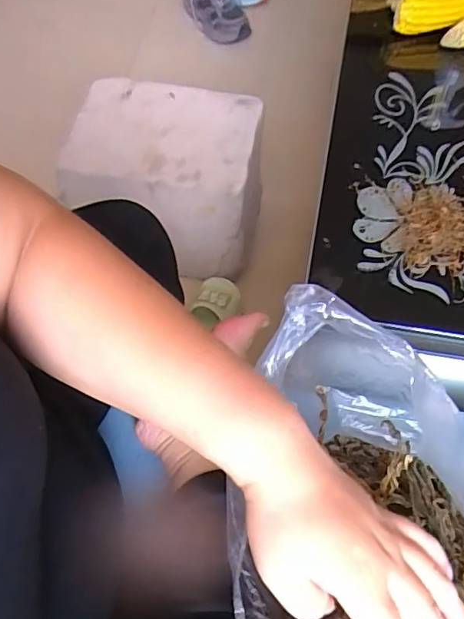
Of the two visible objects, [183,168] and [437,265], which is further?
[183,168]

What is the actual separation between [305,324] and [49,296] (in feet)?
0.514

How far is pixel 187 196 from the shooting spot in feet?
3.017

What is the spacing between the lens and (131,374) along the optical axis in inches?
11.46

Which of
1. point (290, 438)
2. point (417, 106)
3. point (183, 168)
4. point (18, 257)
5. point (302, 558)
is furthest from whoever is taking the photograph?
point (183, 168)

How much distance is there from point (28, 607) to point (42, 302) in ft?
0.519

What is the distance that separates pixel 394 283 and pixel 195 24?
1466 millimetres

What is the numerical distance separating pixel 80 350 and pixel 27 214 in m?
0.078

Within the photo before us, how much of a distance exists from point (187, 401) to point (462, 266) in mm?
374

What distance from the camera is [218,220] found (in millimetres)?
946

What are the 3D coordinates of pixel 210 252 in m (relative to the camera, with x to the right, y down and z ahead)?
(-0.039, -0.100, 1.035)

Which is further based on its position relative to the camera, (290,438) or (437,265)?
(437,265)

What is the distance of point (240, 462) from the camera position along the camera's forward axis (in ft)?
0.855

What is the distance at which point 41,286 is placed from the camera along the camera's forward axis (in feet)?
0.947

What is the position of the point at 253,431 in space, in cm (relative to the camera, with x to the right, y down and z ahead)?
(1.2, 6.9, 26.4)

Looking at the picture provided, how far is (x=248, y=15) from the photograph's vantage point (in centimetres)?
165.1

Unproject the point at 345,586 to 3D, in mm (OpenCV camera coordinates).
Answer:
(58, 140, 227)

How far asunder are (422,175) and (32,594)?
575mm

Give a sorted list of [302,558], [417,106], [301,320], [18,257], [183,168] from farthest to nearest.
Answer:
[183,168], [417,106], [301,320], [18,257], [302,558]

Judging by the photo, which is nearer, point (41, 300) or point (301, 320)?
point (41, 300)

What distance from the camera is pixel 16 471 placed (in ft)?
0.708

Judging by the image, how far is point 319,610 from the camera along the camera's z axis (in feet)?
0.770

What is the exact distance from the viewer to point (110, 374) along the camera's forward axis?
0.294 metres
